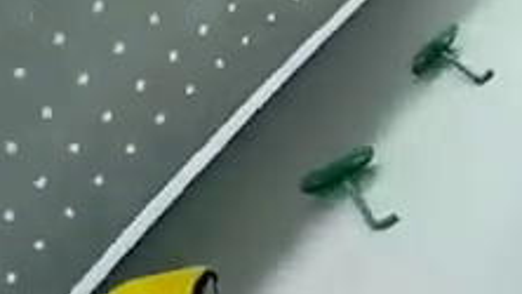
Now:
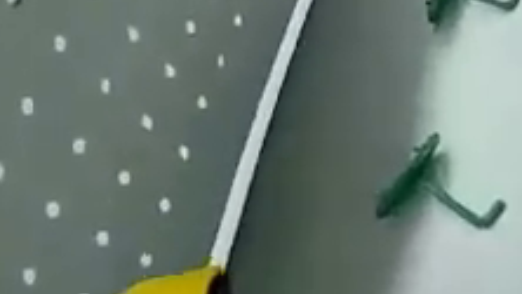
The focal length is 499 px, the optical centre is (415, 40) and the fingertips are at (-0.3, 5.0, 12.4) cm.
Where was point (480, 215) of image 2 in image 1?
[376, 219]
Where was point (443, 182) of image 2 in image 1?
[363, 187]
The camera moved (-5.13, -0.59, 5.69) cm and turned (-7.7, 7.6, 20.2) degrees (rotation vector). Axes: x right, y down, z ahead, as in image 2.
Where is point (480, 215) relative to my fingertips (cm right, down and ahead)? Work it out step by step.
Match in image 1: (376, 219)
Lens distortion: small
Corrected for the turn = (376, 219) rotated by (7.7, -7.6, -20.2) degrees = (364, 163)
Parallax in x = 364 - 480 = -116 px
Pixels from centre = 364 - 415 = -51 px
Depth = (focal length × move right - pixels from centre × move ahead) / parallax = (499 × (-5.13) - (-51) × 5.69) / (-116) = (-2559.87 - (-290.19)) / (-116) = -2269.68 / (-116) = 19.6 cm
Right of the camera ≈ 2.7 cm
Down from the camera ≈ 7.2 cm
From the fingertips = (right, down, depth) - fingertips = (2.7, 7.2, 19.6) - (-0.3, 5.0, 12.4) = (3.0, 2.2, 7.2) cm
Would the fingertips close on that exact spot? no
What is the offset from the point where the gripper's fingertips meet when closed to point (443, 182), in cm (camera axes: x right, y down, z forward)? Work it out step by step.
Match in image 1: (363, 187)
Lens distortion: small
Corrected for the turn = (363, 187) rotated by (7.7, -7.6, -20.2) degrees = (341, 140)
Parallax in x = 341 - 443 = -102 px
Pixels from centre = 341 - 415 = -74 px
Depth = (focal length × move right - pixels from centre × move ahead) / parallax = (499 × (-5.13) - (-74) × 5.69) / (-102) = (-2559.87 - (-421.06)) / (-102) = -2138.81 / (-102) = 21.0 cm
Right of the camera ≈ 1.2 cm
Down from the camera ≈ 6.2 cm
From the fingertips = (right, down, depth) - fingertips = (1.2, 6.2, 21.0) - (-0.3, 5.0, 12.4) = (1.5, 1.2, 8.6) cm
Would the fingertips close on that exact spot? no
